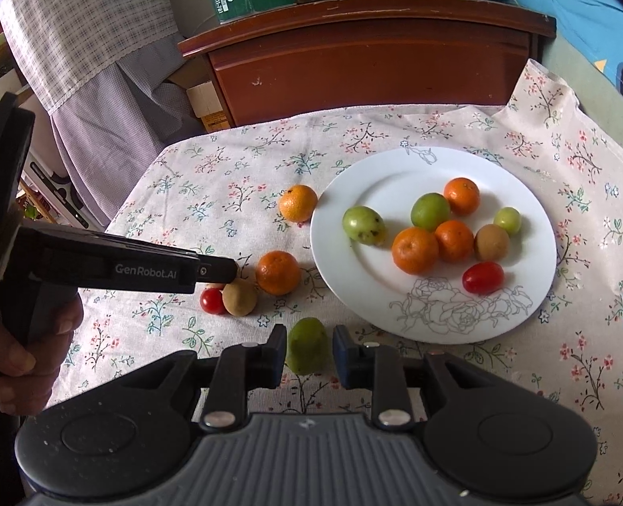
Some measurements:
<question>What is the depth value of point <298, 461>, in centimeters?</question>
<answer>4.4</answer>
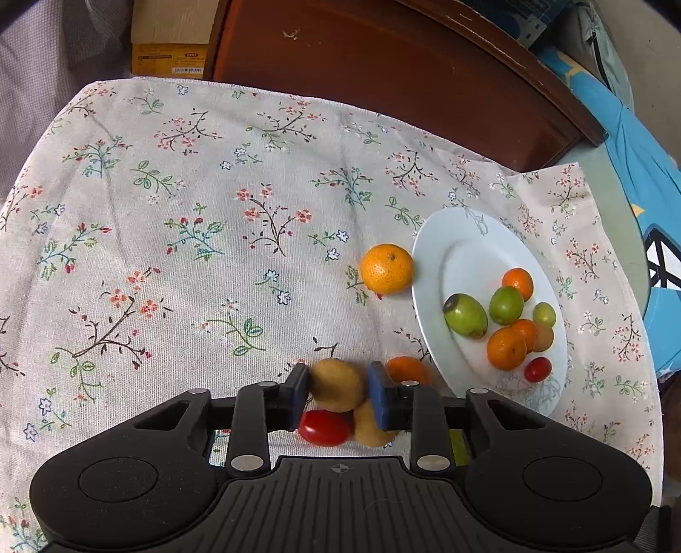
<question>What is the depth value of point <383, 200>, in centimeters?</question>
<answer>25.6</answer>
